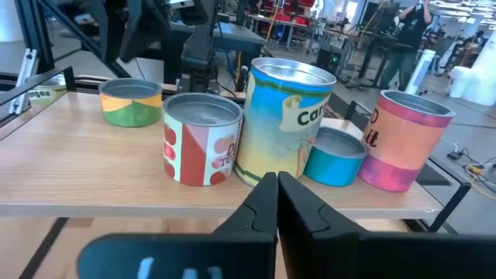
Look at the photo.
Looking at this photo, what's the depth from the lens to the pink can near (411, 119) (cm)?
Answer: Looks like 21.7 centimeters.
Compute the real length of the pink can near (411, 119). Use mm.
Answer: 97 millimeters.
